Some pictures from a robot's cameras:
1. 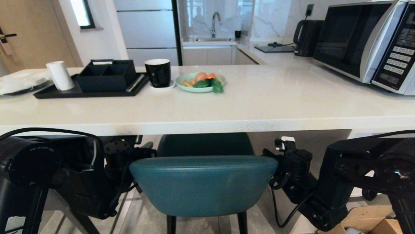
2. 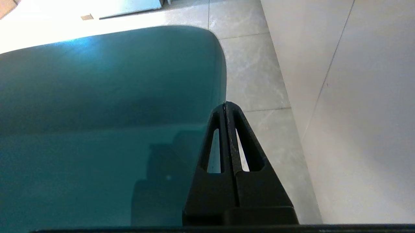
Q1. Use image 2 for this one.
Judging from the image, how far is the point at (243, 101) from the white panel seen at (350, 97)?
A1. 62.9 centimetres

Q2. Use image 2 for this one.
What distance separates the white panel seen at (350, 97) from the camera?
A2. 35.2 centimetres

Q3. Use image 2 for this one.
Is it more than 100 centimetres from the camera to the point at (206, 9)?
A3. Yes

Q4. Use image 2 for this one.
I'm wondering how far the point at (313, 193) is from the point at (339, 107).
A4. 39.6 centimetres

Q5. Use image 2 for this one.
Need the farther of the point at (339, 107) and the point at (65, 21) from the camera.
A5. The point at (65, 21)

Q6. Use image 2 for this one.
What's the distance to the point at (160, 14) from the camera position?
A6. 162.8 centimetres

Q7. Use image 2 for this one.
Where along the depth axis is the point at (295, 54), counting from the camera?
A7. 67.3 centimetres

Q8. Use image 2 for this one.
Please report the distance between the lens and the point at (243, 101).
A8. 97.4 centimetres

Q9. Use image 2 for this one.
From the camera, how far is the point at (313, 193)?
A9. 67.6 centimetres

